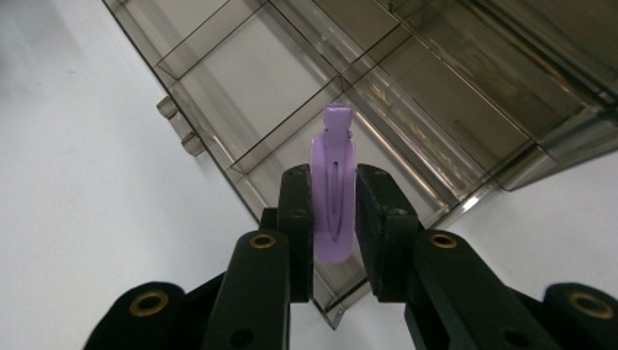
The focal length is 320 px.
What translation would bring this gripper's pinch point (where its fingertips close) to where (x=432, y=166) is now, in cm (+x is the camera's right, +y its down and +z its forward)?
(4.6, -1.0, 2.9)

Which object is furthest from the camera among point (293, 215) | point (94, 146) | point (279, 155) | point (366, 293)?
point (94, 146)

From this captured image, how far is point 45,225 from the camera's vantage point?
0.577 feet

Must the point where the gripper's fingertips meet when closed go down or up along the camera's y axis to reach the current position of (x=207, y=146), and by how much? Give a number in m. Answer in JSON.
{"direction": "up", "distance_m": 0.019}

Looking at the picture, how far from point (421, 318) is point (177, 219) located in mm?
131

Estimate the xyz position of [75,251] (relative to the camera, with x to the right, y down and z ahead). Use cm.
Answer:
(-12.6, 4.1, 16.9)

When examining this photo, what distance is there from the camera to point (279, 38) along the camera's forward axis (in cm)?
17.0

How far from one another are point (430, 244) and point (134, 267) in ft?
0.493

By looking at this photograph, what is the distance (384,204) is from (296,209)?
0.021 metres

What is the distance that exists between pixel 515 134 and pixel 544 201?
0.030 m

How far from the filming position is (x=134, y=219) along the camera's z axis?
0.166 metres

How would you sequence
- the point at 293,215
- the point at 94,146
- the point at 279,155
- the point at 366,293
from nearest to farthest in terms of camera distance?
the point at 293,215, the point at 366,293, the point at 279,155, the point at 94,146

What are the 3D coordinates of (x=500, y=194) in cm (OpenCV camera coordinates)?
(8.2, 0.9, 13.5)

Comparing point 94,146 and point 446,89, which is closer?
point 446,89

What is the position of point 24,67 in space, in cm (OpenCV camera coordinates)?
(-18.5, -6.9, 20.5)

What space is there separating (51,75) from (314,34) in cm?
16.9

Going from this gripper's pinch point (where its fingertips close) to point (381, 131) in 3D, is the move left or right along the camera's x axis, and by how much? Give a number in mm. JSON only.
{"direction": "right", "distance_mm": 25}

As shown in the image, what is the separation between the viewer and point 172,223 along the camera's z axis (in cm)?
16.1

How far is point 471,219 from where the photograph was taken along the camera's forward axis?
5.31 inches

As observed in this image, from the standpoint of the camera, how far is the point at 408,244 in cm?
7.4

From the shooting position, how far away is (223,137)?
164 mm

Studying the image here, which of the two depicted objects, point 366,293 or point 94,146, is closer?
point 366,293

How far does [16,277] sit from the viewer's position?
6.78 inches

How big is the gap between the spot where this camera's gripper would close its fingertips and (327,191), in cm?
2.2

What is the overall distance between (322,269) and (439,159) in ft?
0.235

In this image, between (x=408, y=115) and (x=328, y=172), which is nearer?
(x=328, y=172)

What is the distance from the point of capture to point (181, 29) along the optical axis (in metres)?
0.185
